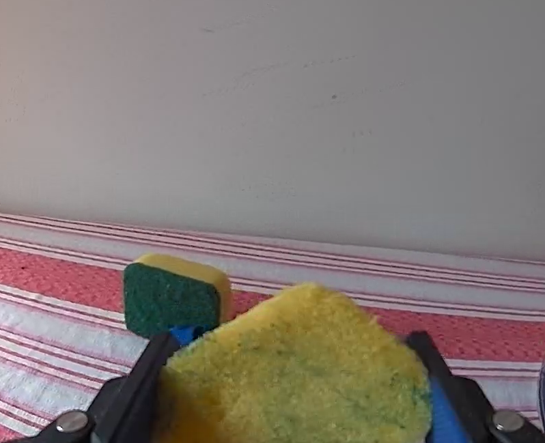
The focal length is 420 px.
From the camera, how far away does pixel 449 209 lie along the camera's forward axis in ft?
1.249

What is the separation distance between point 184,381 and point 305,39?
1.000 ft

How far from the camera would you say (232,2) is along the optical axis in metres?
0.317

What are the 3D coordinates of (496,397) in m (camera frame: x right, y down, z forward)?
(0.146, 0.116, 0.229)

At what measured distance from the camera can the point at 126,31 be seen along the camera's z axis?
33.5cm

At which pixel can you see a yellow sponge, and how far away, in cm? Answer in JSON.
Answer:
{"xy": [291, 421], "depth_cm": 8.5}

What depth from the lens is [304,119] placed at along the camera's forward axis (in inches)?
14.11

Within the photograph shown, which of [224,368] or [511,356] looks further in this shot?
[511,356]

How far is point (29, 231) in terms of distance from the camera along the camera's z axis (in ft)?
1.267

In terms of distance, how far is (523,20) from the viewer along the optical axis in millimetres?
287

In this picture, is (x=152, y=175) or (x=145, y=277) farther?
(x=152, y=175)

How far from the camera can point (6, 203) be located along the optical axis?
1.399ft

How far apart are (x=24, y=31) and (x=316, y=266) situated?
37.4 centimetres

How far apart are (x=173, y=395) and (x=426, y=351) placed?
0.063 m

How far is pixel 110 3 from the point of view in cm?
32.4

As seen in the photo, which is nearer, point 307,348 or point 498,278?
point 307,348

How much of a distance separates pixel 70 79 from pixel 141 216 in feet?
0.521

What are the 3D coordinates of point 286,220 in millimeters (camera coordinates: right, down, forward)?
(13, -1, 405)
